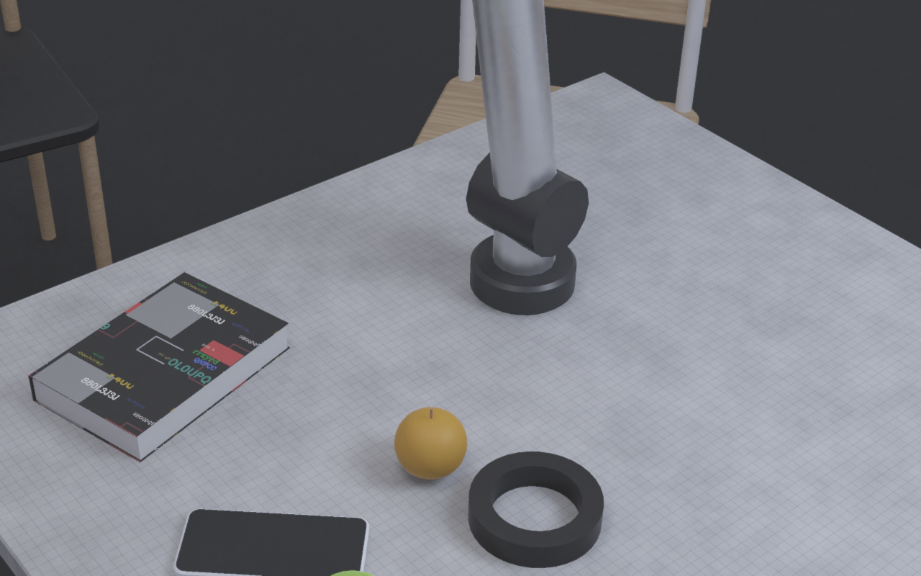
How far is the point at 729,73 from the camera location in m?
3.580

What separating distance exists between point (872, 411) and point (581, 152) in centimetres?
50.8

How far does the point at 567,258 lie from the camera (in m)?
1.478

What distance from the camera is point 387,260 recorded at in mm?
1529

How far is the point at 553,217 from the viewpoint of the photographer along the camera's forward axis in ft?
4.599

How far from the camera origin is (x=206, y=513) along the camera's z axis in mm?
1218

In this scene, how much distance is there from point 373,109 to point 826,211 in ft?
6.236

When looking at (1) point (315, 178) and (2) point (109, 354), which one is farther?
(1) point (315, 178)

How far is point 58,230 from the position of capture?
9.744ft

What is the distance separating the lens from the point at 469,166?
1681 mm

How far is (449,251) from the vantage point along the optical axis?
5.065 feet

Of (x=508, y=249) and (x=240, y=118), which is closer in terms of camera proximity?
(x=508, y=249)

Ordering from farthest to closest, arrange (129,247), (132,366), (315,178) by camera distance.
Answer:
1. (315,178)
2. (129,247)
3. (132,366)

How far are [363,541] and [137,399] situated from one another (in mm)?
253

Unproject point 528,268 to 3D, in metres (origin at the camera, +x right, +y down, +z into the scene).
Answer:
(0.067, -0.019, 1.447)

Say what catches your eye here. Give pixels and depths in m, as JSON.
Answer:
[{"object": "phone", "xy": [270, 544], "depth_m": 1.192}]

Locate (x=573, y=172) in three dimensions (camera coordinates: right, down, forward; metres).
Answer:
(0.129, -0.132, 1.676)

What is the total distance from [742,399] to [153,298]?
0.568 m
